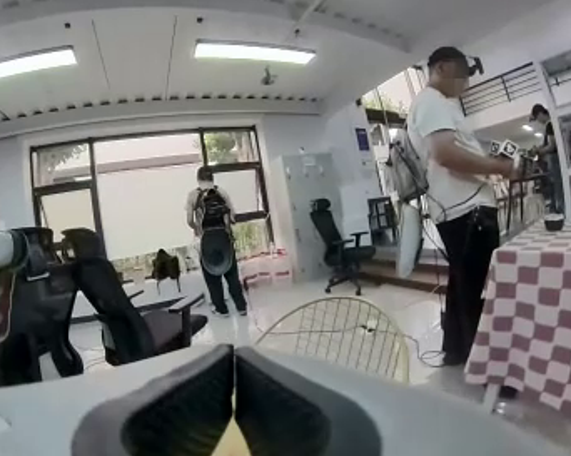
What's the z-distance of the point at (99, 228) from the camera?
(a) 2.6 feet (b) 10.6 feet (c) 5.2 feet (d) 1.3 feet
b
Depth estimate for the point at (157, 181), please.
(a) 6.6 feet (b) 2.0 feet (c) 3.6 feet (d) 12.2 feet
d
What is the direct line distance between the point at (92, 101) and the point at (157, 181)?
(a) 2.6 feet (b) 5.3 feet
b
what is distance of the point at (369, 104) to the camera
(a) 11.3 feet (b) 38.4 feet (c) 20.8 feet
c
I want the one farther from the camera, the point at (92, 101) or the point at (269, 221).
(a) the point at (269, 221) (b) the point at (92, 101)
a
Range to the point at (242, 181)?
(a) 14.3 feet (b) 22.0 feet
a
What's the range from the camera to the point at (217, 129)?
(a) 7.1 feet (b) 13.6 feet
b
